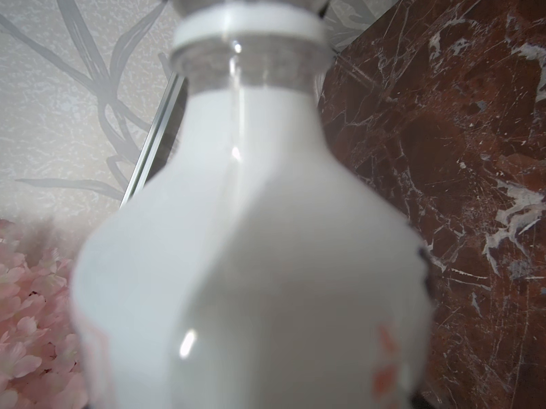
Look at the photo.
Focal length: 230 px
Can you tell how far the spot at (45,137) is from the camera? Reply in plain English.

The depth of the spot at (45,137) is 44.7 centimeters.

What's the distance between the spot at (130,114) and the spot at (384,140)? Reply in plain English.

The straight-line distance between the spot at (130,114) and the spot at (384,140) is 55.2 centimeters.

what is distance of the spot at (493,201) to the camera
Reply in plain English.

The camera is separated from the spot at (493,201) by 26.6 centimeters.

I need to know: is the spot at (520,284) nearer the camera than the spot at (384,140) is?

yes

The spot at (493,201) and the spot at (433,164): distance? Reply in plain English.

The distance from the spot at (493,201) to the spot at (433,164) is 8.8 centimeters.

Estimate the distance that separates the spot at (45,137) and the spot at (520,284). Reply in plain English.

A string stretched from the spot at (45,137) to the spot at (520,284) would measure 76.4 centimeters.

Which one's further back, the spot at (43,367) or the spot at (130,114)? Reply in plain English.

Of the spot at (43,367) and the spot at (130,114), the one farther from the camera is the spot at (130,114).

